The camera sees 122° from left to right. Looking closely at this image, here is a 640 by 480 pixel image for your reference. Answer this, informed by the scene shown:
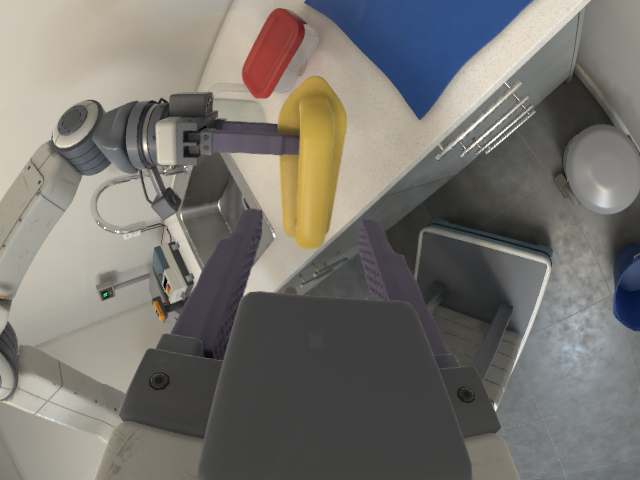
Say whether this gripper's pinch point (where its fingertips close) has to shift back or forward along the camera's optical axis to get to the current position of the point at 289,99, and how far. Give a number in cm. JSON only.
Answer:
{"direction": "forward", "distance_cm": 7.1}

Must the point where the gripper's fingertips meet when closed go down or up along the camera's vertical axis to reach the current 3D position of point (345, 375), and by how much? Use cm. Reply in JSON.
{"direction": "down", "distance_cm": 2.5}

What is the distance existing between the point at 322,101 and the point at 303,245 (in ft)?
0.411

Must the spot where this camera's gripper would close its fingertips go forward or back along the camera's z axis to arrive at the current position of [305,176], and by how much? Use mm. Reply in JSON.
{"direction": "forward", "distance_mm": 61}

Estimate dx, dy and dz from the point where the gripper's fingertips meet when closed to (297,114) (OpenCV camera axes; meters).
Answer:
(-0.015, -0.103, 0.078)

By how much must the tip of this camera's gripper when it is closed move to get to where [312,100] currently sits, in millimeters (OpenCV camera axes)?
(-1, -107, 59)

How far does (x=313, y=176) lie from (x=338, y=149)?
5.6cm

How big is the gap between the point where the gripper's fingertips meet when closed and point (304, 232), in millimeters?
86

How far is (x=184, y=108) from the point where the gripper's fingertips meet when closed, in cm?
17.2

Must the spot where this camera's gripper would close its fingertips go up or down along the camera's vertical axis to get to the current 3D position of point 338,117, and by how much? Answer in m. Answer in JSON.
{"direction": "up", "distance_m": 0.102}

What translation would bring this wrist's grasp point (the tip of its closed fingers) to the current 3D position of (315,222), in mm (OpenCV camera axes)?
(1, -8, 82)

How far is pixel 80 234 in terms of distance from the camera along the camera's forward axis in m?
0.961

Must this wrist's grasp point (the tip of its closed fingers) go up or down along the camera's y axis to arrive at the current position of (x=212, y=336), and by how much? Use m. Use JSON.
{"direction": "down", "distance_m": 0.035}

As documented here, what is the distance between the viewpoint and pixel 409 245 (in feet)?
4.865

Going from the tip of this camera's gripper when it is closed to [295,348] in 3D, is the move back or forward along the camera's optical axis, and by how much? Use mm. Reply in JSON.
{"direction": "back", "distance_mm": 129}

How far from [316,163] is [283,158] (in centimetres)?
5.5

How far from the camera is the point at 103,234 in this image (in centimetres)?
107.1

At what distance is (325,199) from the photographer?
0.795 ft

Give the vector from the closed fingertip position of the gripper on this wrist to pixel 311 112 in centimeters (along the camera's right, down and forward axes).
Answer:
(-0.1, -9.0, 4.6)

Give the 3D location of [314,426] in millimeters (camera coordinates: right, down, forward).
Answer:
(-1, 21, 29)
